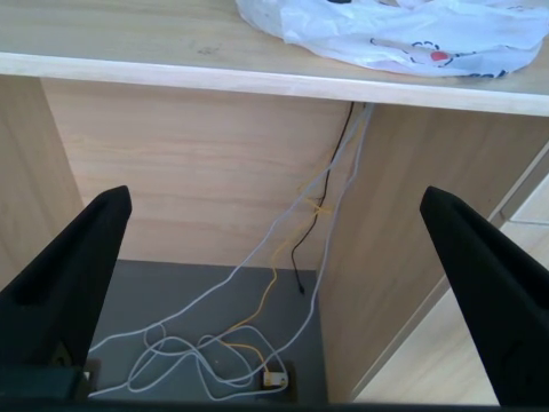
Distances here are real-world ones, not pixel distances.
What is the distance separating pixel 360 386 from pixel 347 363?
0.300 feet

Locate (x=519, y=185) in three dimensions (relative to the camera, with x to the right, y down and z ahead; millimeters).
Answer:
(256, -21, 409)

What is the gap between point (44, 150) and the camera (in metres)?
0.752

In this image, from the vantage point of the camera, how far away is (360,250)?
0.808m

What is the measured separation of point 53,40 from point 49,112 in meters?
0.536

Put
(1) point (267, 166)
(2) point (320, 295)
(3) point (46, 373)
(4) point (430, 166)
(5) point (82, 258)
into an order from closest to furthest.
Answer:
(3) point (46, 373)
(5) point (82, 258)
(4) point (430, 166)
(1) point (267, 166)
(2) point (320, 295)

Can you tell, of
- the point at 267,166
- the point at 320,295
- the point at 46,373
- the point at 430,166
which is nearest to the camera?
the point at 46,373

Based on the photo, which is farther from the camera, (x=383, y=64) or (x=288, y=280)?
(x=288, y=280)

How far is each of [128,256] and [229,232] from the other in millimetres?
347

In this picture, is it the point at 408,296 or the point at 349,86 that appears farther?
the point at 408,296

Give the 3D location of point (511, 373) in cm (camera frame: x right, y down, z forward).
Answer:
(5.5, 3.9, 9.0)

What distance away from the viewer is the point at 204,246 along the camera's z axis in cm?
111.8

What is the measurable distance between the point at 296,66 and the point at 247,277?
3.014 feet

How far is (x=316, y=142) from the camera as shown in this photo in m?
0.850

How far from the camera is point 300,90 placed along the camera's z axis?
32.1 cm

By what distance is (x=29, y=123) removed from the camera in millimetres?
689

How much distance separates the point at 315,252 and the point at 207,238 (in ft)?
1.059

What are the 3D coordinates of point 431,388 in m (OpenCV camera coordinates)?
(0.317, 0.370, 0.772)

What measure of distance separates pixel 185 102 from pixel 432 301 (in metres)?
0.579

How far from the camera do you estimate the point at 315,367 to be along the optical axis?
103.2 cm

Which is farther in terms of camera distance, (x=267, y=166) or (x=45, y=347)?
(x=267, y=166)

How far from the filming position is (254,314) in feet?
3.615

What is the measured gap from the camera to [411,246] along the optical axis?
595 millimetres
